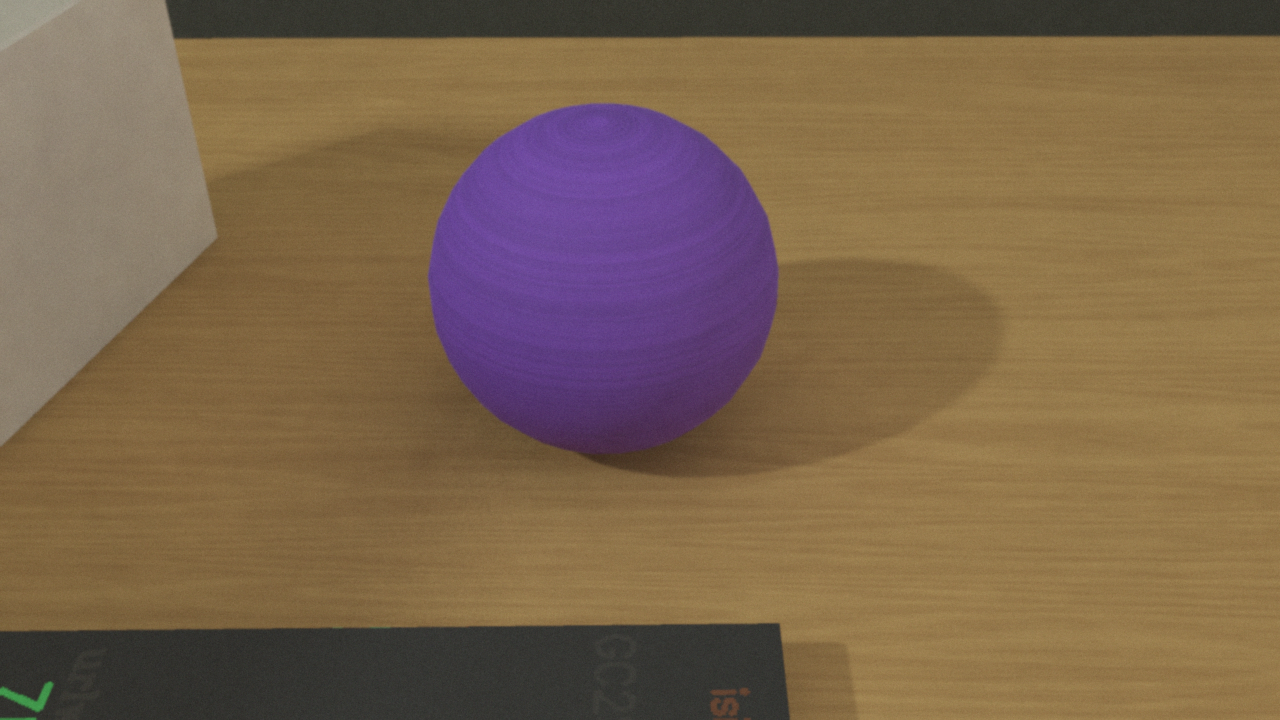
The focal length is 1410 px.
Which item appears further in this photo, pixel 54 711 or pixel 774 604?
pixel 774 604

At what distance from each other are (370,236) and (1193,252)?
7.90 inches

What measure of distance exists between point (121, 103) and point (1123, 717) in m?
0.235

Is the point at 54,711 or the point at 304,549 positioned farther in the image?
the point at 304,549

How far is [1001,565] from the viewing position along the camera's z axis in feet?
0.831

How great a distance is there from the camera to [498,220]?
24.4 cm

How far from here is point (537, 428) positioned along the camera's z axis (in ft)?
0.845

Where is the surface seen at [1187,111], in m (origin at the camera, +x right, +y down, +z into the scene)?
(0.155, -0.070, 0.399)

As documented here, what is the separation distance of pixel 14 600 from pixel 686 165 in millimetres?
142

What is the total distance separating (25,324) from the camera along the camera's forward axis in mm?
286

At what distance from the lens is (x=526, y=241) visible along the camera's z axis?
0.788 ft

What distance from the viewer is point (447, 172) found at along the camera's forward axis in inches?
14.85

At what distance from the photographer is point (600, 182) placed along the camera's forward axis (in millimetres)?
241

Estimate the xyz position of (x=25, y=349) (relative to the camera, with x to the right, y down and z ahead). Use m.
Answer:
(-0.125, -0.002, 0.287)

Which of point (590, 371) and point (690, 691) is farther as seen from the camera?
point (590, 371)

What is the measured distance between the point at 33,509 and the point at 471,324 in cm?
9.6

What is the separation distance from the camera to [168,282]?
13.09 inches

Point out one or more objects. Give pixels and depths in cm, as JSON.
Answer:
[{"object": "ball", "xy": [603, 278], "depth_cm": 23.7}]
